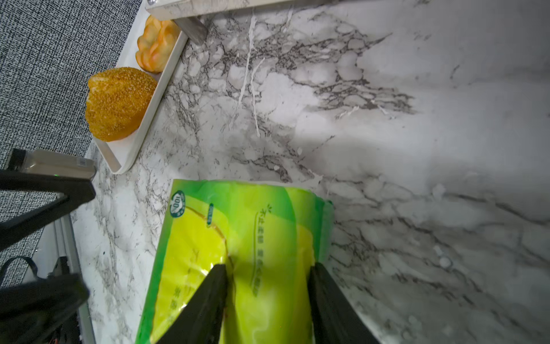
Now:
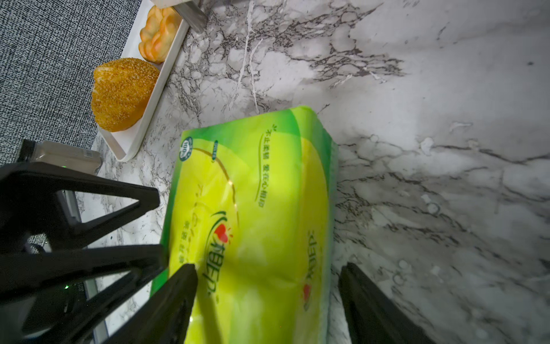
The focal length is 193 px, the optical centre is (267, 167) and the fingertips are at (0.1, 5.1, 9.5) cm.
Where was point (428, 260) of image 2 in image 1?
[440, 318]
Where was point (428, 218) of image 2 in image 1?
[440, 272]
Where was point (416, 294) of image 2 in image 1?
out of view
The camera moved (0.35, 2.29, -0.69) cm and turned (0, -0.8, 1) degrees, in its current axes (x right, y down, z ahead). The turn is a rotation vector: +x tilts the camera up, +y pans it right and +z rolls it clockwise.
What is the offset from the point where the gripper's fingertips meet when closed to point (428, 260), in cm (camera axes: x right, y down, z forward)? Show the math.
Match in image 1: (440, 318)
Lens distortion: small
Without the rotation = (440, 318) rotated by (0, 0.8, -1) degrees = (448, 317)
Shift in y = 317 - 260 = 57 px
Pixels from centre = 317 - 167 = 150 px
Depth = (focal length × move down - pixels from centre × move ahead) / shift = (193 × 2.29 - 150 × (-0.69)) / 57 = (441.97 - (-103.5)) / 57 = 545.47 / 57 = 9.6 cm
Right of the camera ≈ 8.0 cm
Down from the camera ≈ 4.3 cm
From the fingertips = (right, down, depth) - fingertips = (8.0, 4.3, 9.6) - (0.1, 5.1, 9.5) = (7.9, -0.8, 0.1) cm
Would the fingertips close on that exact spot? no
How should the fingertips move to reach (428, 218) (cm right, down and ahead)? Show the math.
Match in image 1: (440, 272)
Lens distortion: small
Without the rotation = (440, 272) rotated by (0, 0.8, -1) degrees = (447, 270)
Shift in y = 270 - 218 = 52 px
Pixels from centre = 270 - 167 = 103 px
Depth = (focal length × move down - pixels from centre × move ahead) / shift = (193 × 2.29 - 103 × (-0.69)) / 52 = (441.97 - (-71.07)) / 52 = 513.04 / 52 = 9.9 cm
Right of the camera = (x - centre x) × depth / focal length = (428 - 267) × 9.9 / 193 = 8.3 cm
Down from the camera = (y - centre y) × depth / focal length = (218 - 167) × 9.9 / 193 = 2.6 cm
From the fingertips = (right, down, depth) - fingertips = (8.3, 2.6, 9.9) - (0.1, 5.1, 9.5) = (8.2, -2.5, 0.4) cm
Would the fingertips close on that exact spot? no
